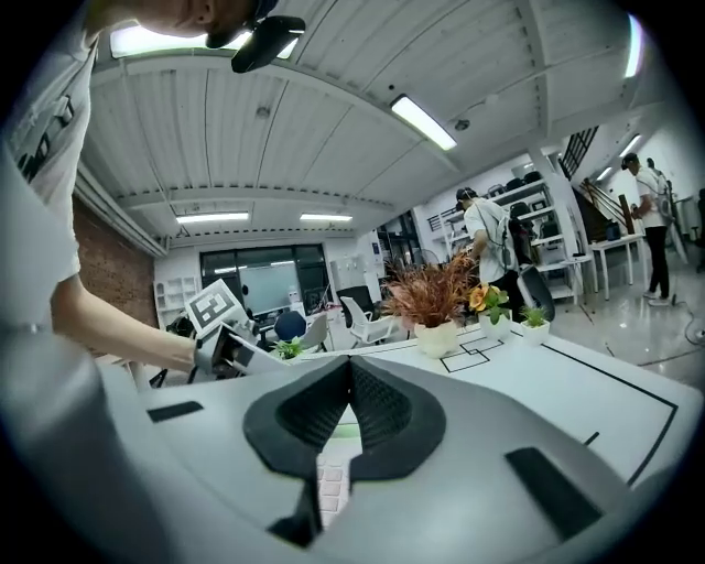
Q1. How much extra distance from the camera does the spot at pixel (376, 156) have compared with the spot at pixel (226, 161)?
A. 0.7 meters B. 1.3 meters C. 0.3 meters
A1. A

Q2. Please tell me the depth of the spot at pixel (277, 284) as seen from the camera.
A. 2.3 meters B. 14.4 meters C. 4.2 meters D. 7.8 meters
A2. C

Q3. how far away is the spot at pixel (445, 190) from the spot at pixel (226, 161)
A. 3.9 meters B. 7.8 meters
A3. A

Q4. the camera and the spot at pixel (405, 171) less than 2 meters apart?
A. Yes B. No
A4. B

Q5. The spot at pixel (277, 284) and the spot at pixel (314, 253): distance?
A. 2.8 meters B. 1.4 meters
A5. B

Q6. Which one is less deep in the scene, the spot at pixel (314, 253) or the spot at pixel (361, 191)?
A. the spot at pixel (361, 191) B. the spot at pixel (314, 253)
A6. A

